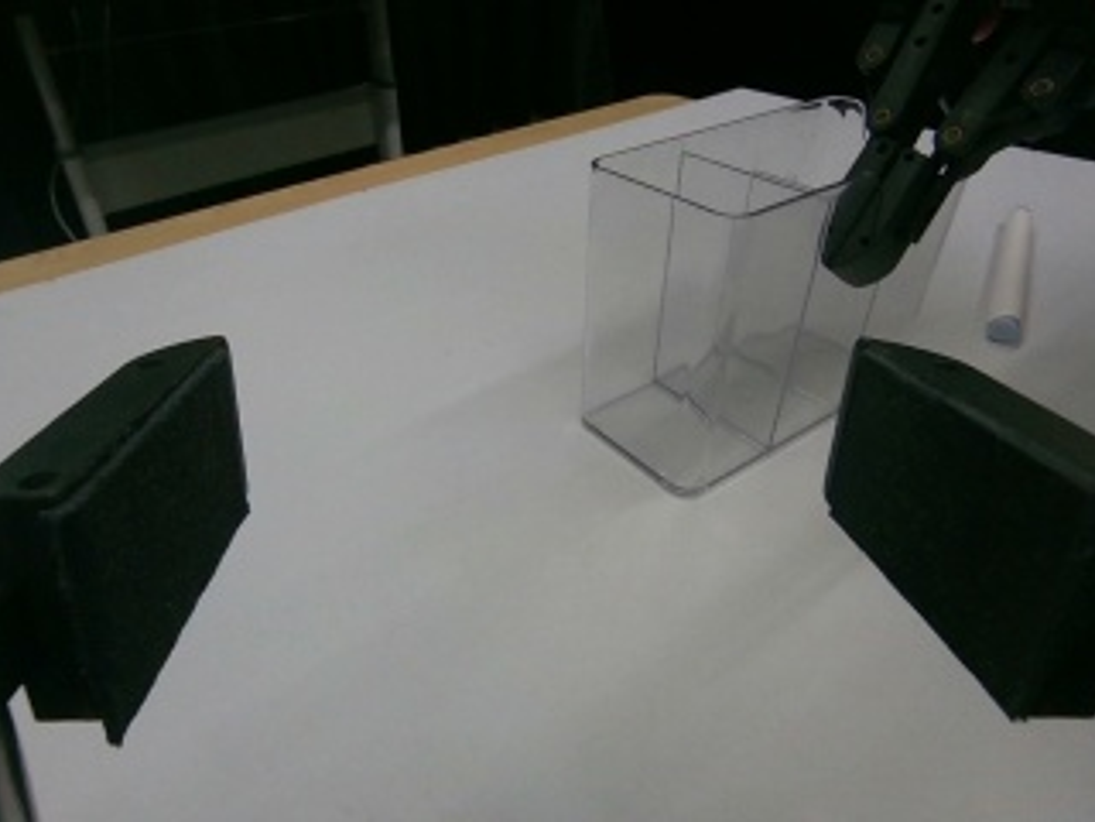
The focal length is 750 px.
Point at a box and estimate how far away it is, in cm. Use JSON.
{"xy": [716, 309], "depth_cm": 22.5}
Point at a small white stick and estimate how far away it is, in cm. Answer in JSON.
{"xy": [1007, 272], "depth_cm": 36.1}
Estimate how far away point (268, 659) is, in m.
0.215
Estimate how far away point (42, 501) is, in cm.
6.3
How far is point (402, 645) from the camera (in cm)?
21.7
